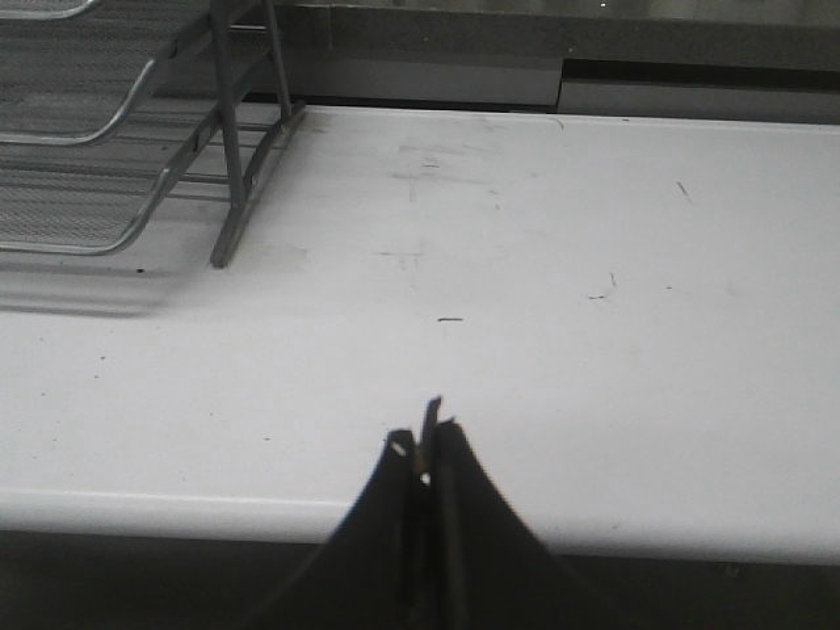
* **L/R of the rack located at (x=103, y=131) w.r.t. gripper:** left
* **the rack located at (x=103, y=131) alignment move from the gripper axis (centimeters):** 16 left, then 4 up
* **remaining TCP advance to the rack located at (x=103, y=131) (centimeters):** 23
